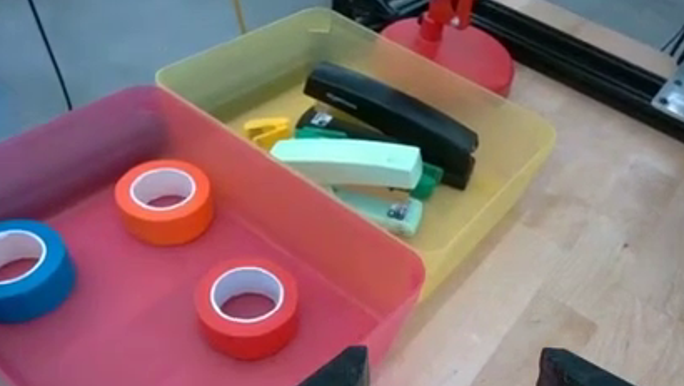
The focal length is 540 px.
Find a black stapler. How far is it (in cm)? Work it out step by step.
Position in the image: (394, 117)
Opposite edges: (316, 65), (472, 165)
Size in pixels = √((472 - 316)² + (165 - 65)²) = 185 px
Actual size ≈ 15.0 cm
Distance from the camera = focal length × actual size / size in pixels = 540 × 15.0 / 185 = 43.8 cm
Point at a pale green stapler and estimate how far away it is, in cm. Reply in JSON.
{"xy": [347, 164], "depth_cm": 37.8}
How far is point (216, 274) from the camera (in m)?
0.33
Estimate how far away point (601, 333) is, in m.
0.38
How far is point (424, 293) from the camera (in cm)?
36.1
